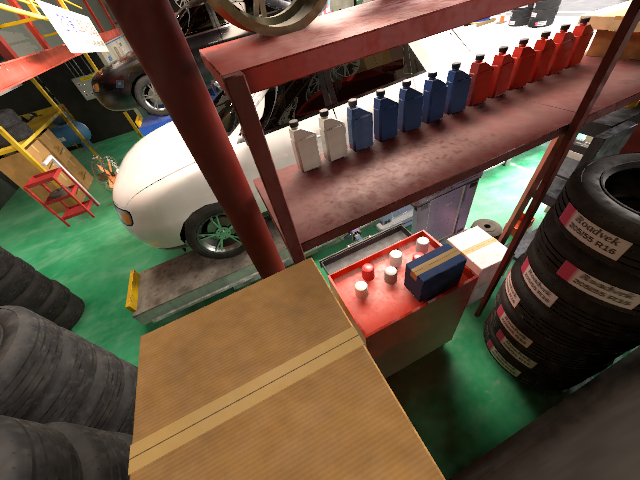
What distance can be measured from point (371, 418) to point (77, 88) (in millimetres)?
9802

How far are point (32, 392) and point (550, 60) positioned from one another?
2856mm

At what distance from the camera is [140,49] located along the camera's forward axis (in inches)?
27.96

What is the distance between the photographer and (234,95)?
0.499 meters

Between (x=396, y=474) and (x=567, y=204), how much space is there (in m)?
1.281

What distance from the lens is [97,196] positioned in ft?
16.558

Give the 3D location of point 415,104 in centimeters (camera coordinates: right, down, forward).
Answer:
(43.4, -61.5, 118.0)

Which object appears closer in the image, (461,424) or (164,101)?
(164,101)

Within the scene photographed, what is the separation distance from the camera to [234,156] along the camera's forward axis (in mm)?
1008

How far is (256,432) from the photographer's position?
1.599 feet

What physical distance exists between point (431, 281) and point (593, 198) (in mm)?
699

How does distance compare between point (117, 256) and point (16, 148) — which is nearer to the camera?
point (117, 256)

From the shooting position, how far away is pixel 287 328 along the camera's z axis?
62.3 centimetres

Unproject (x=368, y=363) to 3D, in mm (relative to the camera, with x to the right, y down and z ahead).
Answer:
(100, 255, 537)

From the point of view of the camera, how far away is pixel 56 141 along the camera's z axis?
16.441ft

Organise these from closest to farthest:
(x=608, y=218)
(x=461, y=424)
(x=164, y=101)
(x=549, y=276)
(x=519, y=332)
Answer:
(x=164, y=101), (x=608, y=218), (x=549, y=276), (x=519, y=332), (x=461, y=424)

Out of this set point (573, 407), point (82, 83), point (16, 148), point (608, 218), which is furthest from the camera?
point (82, 83)

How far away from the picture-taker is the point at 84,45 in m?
3.905

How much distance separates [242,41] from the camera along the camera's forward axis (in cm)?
80.7

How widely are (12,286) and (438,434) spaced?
3.776m

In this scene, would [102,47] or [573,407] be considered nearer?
[573,407]

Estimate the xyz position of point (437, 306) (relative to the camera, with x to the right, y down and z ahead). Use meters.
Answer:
(0.652, 0.369, 1.442)

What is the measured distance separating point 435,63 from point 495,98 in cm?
149.7
